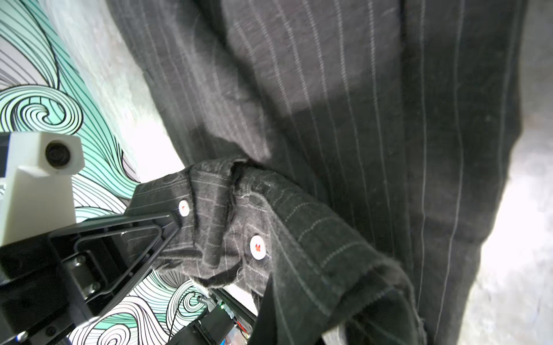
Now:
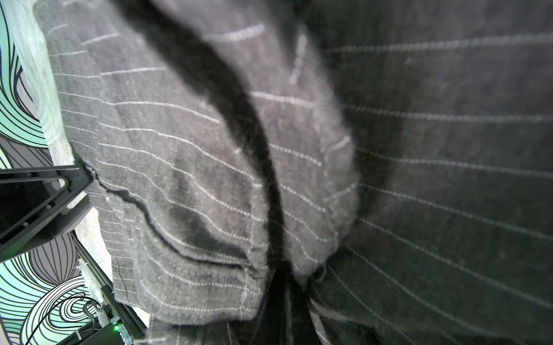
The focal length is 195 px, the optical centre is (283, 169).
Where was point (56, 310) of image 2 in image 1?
[181, 305]
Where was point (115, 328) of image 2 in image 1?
[221, 307]
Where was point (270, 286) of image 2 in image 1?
moved
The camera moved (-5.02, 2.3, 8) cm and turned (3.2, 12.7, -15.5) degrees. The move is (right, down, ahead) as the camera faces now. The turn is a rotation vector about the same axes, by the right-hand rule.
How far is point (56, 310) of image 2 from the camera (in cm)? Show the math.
Match in image 1: (181, 305)
Lens distortion: small, but non-square pixels can throw off triangulation
Depth ≈ 53.4 cm
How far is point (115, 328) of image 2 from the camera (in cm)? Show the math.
Match in image 1: (221, 307)
Lens distortion: small, but non-square pixels can throw off triangulation
Depth ≈ 31.7 cm
